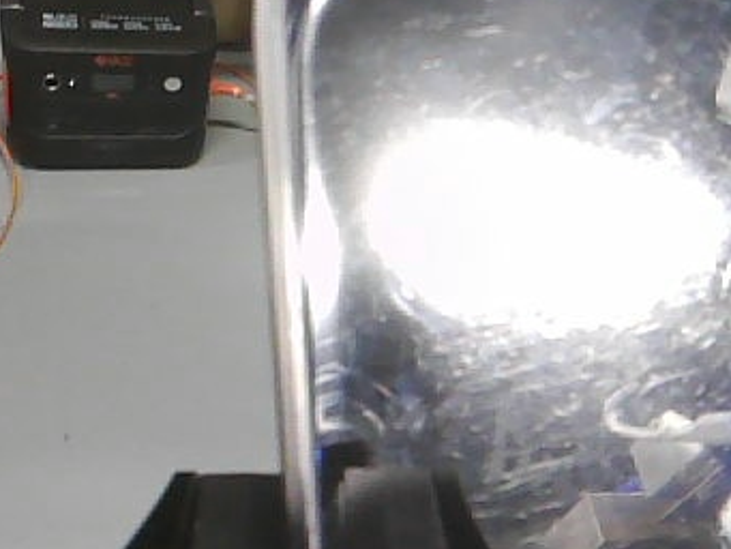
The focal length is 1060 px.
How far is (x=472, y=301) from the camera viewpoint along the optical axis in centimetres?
16.9

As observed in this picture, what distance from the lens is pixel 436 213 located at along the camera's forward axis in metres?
0.166

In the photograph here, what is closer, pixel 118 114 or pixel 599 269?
pixel 599 269

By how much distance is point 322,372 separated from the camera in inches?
6.36

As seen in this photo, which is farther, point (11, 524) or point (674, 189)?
point (11, 524)

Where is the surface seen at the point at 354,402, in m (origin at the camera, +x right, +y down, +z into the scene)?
(-0.002, 0.020, 0.164)

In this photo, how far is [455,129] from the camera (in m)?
0.165

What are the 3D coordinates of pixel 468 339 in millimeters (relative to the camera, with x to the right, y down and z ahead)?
(16, 10, 169)

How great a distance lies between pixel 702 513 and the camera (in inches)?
7.39

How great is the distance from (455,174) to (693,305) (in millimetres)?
48

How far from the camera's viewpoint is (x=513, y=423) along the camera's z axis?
17.3 centimetres

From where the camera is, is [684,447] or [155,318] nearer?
[684,447]

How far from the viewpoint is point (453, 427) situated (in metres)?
0.170

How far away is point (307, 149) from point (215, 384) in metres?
1.425

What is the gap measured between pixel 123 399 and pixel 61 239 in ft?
0.859

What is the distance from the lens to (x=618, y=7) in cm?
17.1

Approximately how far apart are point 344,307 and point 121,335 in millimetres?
1360

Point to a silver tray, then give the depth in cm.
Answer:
(601, 239), 17.6 cm
